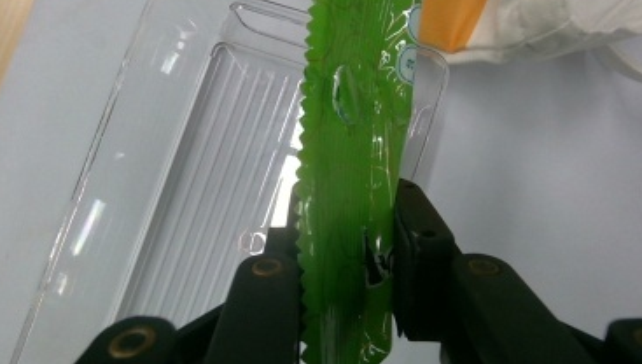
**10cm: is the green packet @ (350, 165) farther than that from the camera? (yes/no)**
no

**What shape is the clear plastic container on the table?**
The clear plastic container is rectangular with rounded corners.

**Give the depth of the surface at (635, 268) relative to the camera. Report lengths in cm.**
24.0cm

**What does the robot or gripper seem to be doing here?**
It seems to be holding a packet between its jaws above a clear plastic container.

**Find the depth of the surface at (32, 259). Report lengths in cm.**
26.8cm

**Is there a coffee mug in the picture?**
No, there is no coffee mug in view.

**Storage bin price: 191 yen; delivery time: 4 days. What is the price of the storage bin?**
The storage bin costs 191 yen.

